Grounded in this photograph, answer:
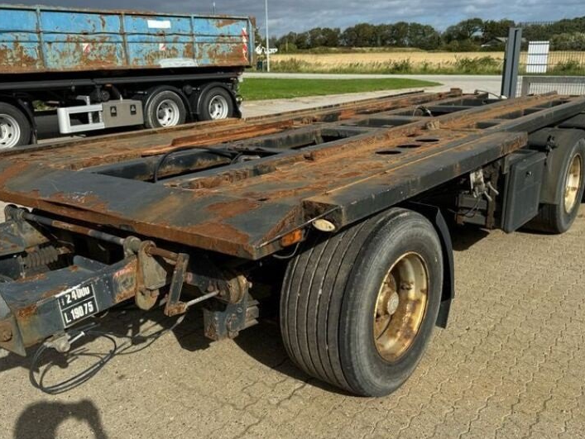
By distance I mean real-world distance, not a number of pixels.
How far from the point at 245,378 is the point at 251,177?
1.16m

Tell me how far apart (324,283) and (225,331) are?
0.54 meters

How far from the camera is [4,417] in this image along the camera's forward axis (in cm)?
319

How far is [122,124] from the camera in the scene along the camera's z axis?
41.7 ft

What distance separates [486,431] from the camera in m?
2.98

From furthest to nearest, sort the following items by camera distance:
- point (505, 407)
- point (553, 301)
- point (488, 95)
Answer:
1. point (488, 95)
2. point (553, 301)
3. point (505, 407)

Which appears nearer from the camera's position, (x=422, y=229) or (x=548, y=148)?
(x=422, y=229)

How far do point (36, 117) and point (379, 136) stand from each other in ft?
44.9

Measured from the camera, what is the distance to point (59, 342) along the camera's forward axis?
8.39 ft

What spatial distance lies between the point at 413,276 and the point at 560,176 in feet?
9.54

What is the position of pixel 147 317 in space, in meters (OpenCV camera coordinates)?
(-1.02, 0.69, 4.29)

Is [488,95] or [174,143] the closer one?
[174,143]

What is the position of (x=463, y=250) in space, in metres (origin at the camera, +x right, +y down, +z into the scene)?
(1.59, 0.28, 5.64)

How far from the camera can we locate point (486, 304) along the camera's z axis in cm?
445

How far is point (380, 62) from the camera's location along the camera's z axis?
48971 millimetres

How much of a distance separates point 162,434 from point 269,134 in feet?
9.11

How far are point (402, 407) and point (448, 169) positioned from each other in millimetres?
1294

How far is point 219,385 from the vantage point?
344cm

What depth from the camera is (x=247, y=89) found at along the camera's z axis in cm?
2599

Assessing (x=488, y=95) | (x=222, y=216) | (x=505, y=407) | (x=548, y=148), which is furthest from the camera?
(x=488, y=95)

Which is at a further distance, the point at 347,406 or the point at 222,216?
the point at 347,406

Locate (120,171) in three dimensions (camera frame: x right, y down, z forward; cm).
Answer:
(-102, -28, 367)

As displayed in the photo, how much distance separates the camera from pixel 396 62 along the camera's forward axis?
4675 centimetres
